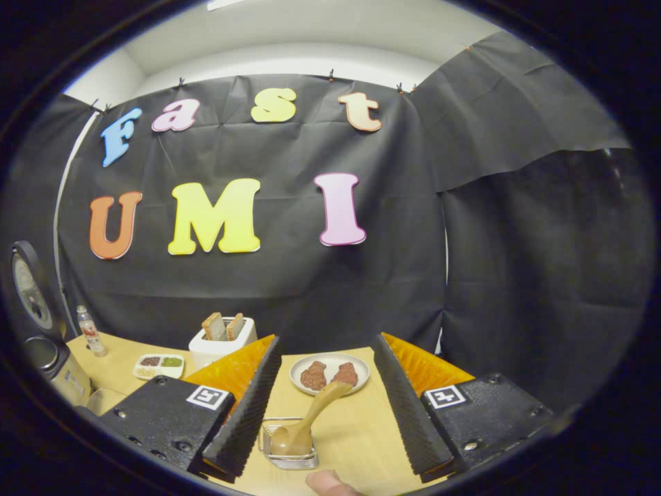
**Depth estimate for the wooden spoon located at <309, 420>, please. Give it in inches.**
About 8.9 in.

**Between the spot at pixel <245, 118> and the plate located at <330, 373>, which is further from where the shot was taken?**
The spot at pixel <245, 118> sits farther back.

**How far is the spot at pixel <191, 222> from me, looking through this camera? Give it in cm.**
Looks like 68.8 cm.

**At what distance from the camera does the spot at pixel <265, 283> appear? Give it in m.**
About 0.732 m.

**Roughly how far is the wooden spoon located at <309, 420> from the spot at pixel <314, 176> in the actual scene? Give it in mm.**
I get 837 mm.

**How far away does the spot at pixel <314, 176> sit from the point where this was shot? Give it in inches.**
It's 32.0 in away.

